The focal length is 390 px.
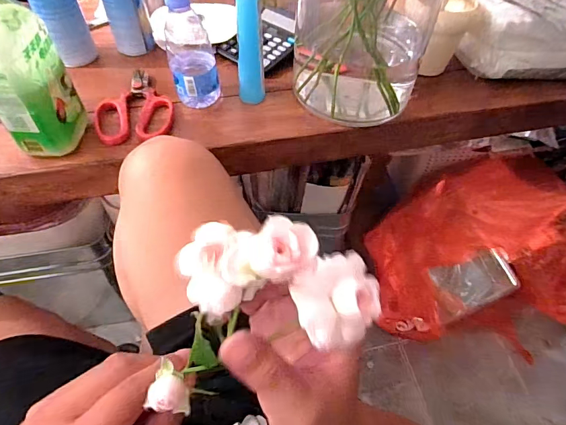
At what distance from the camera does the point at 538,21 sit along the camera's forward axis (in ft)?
1.877

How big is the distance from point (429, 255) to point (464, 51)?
62.8cm

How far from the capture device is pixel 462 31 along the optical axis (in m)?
0.620

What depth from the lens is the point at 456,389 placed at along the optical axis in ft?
3.578

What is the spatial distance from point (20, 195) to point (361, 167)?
1.904 ft

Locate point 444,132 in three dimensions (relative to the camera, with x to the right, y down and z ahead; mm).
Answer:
(266, -131, 622)

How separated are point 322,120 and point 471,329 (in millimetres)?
865

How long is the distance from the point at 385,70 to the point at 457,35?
0.197 m

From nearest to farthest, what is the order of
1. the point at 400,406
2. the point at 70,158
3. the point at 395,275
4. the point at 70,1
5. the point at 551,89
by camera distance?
the point at 70,158 < the point at 70,1 < the point at 551,89 < the point at 400,406 < the point at 395,275

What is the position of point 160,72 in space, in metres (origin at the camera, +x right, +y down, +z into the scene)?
(-0.203, -0.234, 0.648)

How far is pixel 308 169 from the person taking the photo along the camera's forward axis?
791 millimetres

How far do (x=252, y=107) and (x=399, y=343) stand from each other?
0.829 metres

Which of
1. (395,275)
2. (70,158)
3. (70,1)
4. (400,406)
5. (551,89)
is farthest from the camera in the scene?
(395,275)

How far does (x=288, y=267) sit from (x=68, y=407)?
6.97 inches

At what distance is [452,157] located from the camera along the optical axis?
117.3cm

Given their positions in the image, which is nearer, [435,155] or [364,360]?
[364,360]

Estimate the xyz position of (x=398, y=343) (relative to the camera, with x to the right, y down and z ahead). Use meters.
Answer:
(0.335, 0.375, 1.115)

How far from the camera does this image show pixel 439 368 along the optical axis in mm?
1108

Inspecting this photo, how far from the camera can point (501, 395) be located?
1088mm

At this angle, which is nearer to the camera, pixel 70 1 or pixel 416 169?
pixel 70 1

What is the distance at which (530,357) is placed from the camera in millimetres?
1113

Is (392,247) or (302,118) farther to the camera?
(392,247)

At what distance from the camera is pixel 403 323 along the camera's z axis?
1.169 meters
